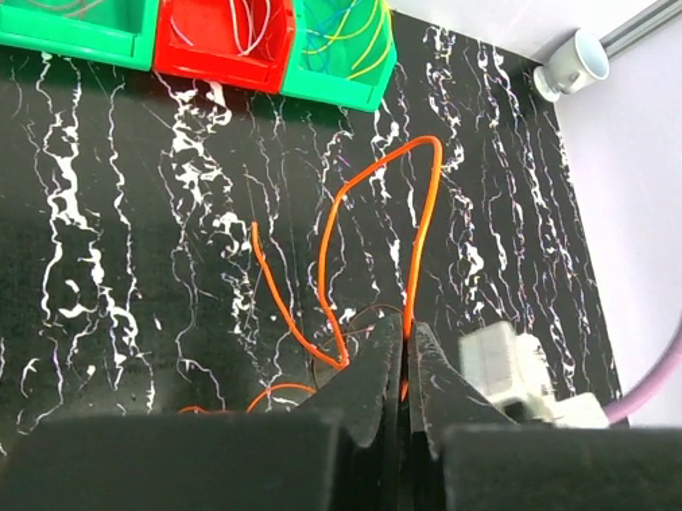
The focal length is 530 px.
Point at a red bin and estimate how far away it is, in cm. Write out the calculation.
Location: (202, 28)
Edge pixels: (159, 12), (292, 15)
Apparent size = sqrt((292 - 159)^2 + (15 - 12)^2) = 133 px
Actual size ≈ 12.0 cm
Depth = focal length * actual size / apparent size = 530 * 12.0 / 133 = 47.8 cm
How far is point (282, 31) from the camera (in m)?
0.507
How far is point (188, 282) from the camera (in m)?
0.463
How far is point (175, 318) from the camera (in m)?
0.449
